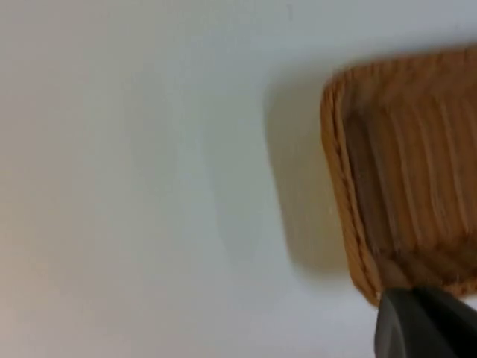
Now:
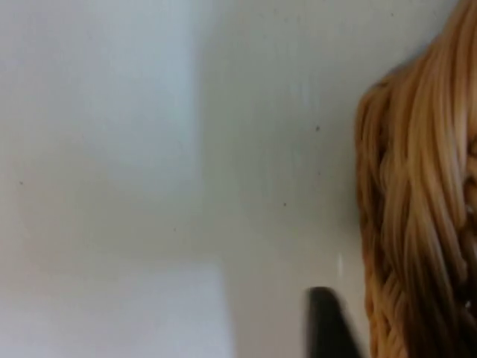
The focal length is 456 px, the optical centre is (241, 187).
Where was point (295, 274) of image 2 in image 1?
[318, 188]
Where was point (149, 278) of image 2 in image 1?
[261, 185]
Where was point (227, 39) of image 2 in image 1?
[287, 100]
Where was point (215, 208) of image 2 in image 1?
[285, 159]
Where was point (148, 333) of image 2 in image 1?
[261, 207]
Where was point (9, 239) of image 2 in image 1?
[216, 167]
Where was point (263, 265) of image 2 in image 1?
[305, 183]
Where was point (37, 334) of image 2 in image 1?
[223, 203]
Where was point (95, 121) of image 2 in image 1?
[244, 128]
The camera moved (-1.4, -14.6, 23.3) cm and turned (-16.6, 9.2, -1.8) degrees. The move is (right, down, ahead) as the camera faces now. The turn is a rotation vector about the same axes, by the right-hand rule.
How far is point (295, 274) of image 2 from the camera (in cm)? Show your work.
In image 1: (318, 188)
Lens distortion: small
With the camera's turn undone = (318, 188) rotated by (16.6, -9.2, 1.8) degrees = (247, 54)
Shift in y = 54 - 274 = -220 px
Pixels from centre = 54 - 187 = -133 px
Depth = (focal length * move down - pixels from centre * move ahead) / shift = (456 * (-14.6) - (-133) * 23.3) / (-220) = (-6657.6 - (-3098.9)) / (-220) = -3558.7 / (-220) = 16.2 cm
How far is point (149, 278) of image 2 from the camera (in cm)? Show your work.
In image 1: (261, 185)
Lens distortion: small
With the camera's turn undone = (261, 185) rotated by (16.6, -9.2, 1.8) degrees = (188, 48)
Shift in y = 48 - 278 = -230 px
Pixels from centre = 48 - 187 = -139 px
Depth = (focal length * move down - pixels from centre * move ahead) / shift = (456 * (-14.6) - (-139) * 23.3) / (-230) = (-6657.6 - (-3238.7)) / (-230) = -3418.9 / (-230) = 14.9 cm
